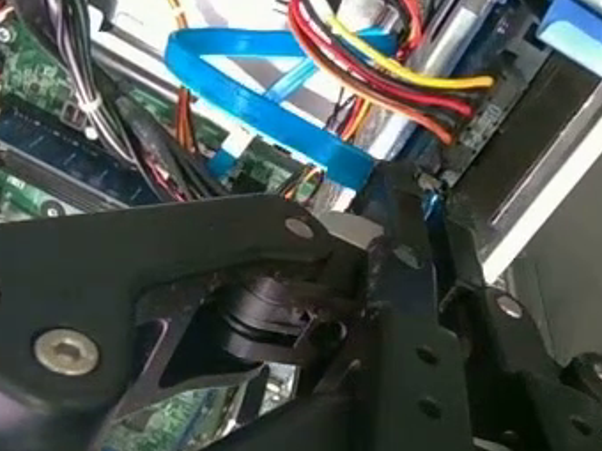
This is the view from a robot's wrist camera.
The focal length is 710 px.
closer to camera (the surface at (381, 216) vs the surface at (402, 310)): the surface at (402, 310)
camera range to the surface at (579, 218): 11 in
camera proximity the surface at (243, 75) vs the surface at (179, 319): the surface at (179, 319)
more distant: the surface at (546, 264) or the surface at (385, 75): the surface at (546, 264)
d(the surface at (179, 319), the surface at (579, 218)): 9 in
